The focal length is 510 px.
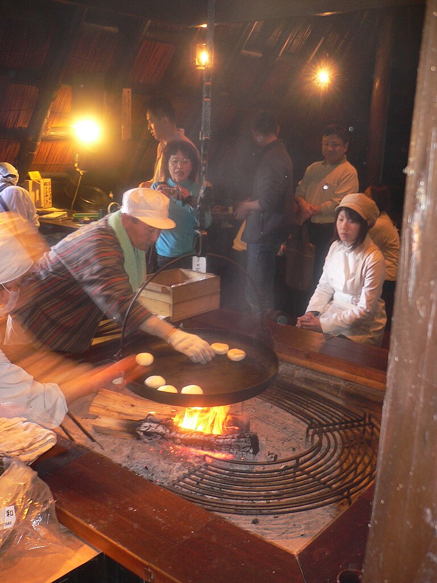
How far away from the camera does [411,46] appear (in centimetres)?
636

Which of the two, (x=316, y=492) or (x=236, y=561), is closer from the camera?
(x=236, y=561)

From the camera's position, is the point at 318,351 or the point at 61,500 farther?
the point at 318,351

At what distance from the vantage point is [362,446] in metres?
2.15

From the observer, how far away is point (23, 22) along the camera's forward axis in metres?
5.71

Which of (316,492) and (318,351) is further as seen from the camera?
(318,351)

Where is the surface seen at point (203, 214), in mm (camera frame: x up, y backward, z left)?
(394, -2631, 74)

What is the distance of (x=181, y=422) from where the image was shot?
7.77ft

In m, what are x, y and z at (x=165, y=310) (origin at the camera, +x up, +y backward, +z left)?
(-0.11, -3.18, 0.33)

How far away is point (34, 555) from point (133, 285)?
1864 mm

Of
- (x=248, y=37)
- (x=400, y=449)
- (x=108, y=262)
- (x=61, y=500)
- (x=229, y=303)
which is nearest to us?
(x=400, y=449)

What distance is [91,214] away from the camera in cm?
668

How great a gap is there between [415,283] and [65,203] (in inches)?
294

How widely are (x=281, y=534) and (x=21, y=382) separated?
107cm

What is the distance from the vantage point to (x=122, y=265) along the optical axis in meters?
2.69

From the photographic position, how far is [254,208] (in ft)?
15.6

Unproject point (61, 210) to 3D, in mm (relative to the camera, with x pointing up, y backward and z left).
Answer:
(1137, -7215, 2199)

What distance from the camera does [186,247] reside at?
4.72 metres

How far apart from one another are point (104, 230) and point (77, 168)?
5.01 m

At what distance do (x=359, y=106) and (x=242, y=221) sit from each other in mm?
2331

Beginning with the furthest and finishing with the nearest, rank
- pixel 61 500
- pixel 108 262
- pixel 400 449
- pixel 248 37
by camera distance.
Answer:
pixel 248 37, pixel 108 262, pixel 61 500, pixel 400 449

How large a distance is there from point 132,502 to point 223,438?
604 millimetres

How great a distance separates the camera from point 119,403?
2494 mm
